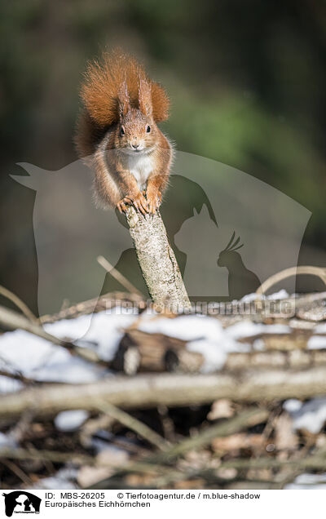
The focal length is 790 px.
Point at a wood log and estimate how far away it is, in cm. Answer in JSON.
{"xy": [157, 261], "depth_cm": 90.6}
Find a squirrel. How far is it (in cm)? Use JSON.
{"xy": [124, 133], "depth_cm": 94.2}
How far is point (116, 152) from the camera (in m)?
0.956
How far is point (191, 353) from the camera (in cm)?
73.2
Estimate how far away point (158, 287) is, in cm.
90.6
